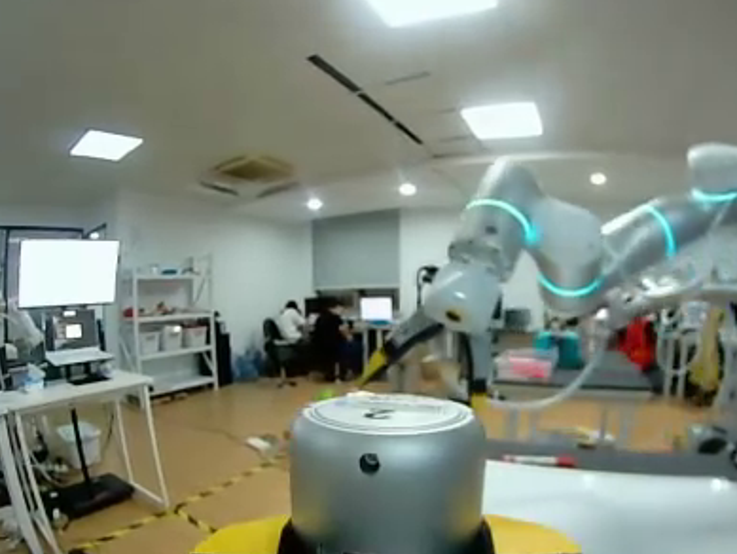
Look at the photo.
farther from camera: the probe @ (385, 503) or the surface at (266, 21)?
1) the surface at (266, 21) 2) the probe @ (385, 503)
1) the surface at (266, 21)
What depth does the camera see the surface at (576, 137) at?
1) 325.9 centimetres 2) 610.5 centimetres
1) 325.9 centimetres
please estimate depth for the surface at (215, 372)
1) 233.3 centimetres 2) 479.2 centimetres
2) 479.2 centimetres
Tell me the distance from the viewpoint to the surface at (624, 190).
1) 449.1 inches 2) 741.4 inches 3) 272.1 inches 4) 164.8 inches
4) 164.8 inches
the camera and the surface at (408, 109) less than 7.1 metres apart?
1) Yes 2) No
1) Yes
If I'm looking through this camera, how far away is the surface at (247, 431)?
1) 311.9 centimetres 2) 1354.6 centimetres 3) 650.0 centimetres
1) 311.9 centimetres
